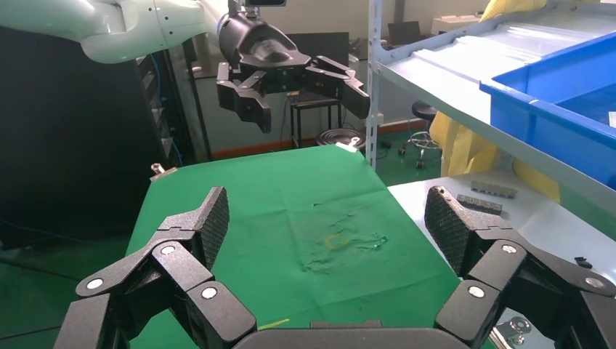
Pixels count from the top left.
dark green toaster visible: NO
farther from lens, the table seen at column 290, row 204 or pixel column 260, row 298: the table seen at column 290, row 204
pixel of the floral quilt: can't see any floral quilt
range to pixel column 485, row 281: 3.3 in
